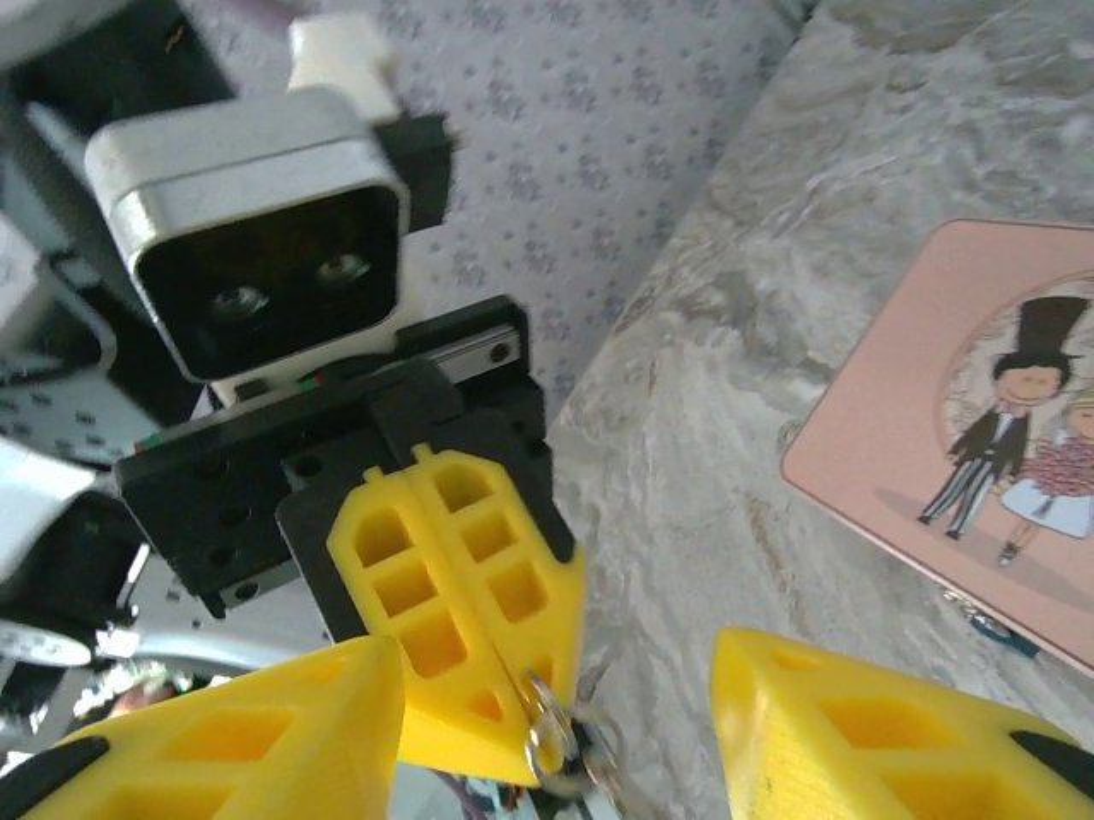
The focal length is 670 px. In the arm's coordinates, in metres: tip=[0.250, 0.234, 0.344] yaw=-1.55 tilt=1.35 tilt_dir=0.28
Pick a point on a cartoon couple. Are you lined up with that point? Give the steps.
Cartoon couple: at (1050, 496)
Where the gripper would land if it went straight down: below the image
Gap right in the image ≈ 0.041 m
Gap up in the image ≈ 0.127 m
Image right, in the arm's axes = (cos(yaw), sin(yaw)) = (cos(-1.55), sin(-1.55)) = (0.021, -1.000)
Image up, in the arm's axes = (-sin(yaw), cos(yaw)) = (1.000, 0.021)
Move = gap right × image right + gap up × image up = 0.041 × (0.021, -1.000) + 0.127 × (1.000, 0.021) = (0.128, -0.038) m
New position = tip + move = (0.250, 0.234) + (0.128, -0.038) = (0.378, 0.196) m
Distance to move = √(0.128² + (-0.038)²) = 0.134 m
Lined up (within 0.02 m)? 0.134 ≥ 0.02, so no
